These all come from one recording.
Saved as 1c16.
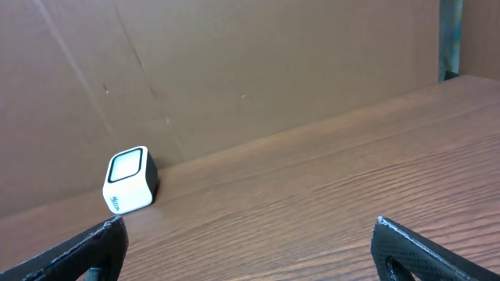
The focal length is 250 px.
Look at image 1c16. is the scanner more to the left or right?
Left

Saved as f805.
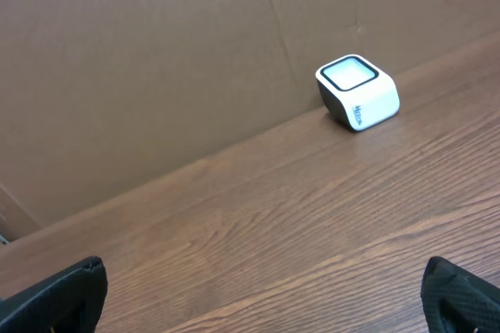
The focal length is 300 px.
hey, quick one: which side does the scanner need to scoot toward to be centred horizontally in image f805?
Left

